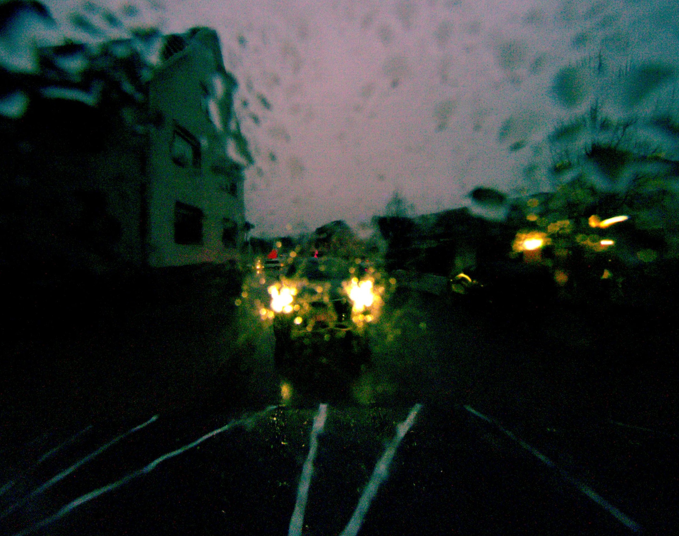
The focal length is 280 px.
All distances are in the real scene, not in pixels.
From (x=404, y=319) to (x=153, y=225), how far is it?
7.88 m

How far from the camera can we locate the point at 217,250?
40.7 feet

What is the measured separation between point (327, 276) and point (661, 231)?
2605 centimetres

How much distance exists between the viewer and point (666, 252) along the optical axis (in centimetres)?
2046

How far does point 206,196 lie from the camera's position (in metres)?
11.4

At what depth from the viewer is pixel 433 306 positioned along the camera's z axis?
34.7ft

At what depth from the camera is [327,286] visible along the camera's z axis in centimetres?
594

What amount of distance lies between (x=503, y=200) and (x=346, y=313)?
5300 centimetres

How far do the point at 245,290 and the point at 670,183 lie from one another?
28618 millimetres

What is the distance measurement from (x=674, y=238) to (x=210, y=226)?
2909cm

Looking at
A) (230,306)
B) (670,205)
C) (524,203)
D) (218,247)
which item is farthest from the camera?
(524,203)

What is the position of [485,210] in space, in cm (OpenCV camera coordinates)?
(3302, -1308, 6595)

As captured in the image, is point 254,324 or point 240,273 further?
point 240,273

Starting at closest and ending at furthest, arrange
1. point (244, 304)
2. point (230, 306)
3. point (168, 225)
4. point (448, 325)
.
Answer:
point (448, 325) → point (168, 225) → point (230, 306) → point (244, 304)

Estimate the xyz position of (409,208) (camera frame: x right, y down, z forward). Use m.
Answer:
(4.92, -4.29, 20.49)

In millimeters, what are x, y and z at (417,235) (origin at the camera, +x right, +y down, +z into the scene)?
(14649, -6164, 54781)

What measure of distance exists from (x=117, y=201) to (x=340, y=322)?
310 inches

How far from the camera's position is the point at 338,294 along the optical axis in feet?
16.6

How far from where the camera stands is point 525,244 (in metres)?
14.3

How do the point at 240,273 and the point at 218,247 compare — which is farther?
the point at 240,273

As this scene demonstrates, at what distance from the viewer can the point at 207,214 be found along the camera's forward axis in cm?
1148

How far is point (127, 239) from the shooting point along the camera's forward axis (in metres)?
7.98

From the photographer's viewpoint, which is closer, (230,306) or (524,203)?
(230,306)
